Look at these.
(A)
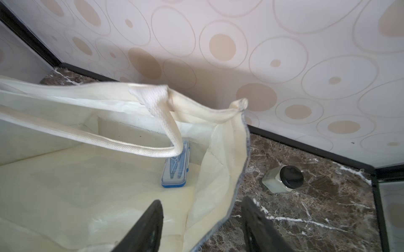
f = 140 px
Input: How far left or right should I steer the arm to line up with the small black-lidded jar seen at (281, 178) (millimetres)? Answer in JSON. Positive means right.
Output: {"right_mm": 168}
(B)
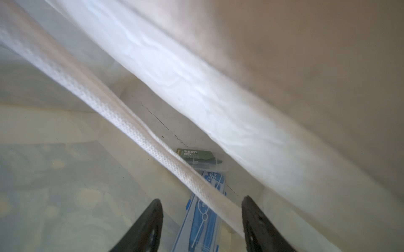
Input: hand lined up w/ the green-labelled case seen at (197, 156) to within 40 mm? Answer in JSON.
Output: {"estimate": false}
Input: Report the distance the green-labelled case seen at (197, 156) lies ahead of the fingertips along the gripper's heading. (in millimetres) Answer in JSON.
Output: {"estimate_mm": 154}
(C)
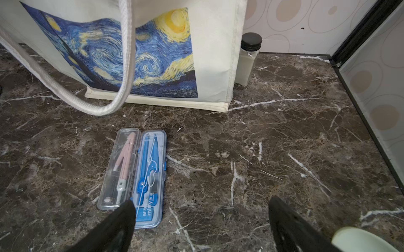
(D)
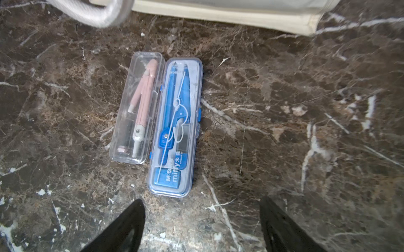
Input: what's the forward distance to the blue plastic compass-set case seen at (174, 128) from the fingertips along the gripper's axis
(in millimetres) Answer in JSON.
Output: {"estimate_mm": 82}
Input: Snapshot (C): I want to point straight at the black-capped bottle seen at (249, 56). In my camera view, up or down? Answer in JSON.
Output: {"estimate": "up"}
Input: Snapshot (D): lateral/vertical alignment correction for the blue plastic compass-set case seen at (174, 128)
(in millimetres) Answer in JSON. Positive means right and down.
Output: {"right_mm": -32, "down_mm": -12}
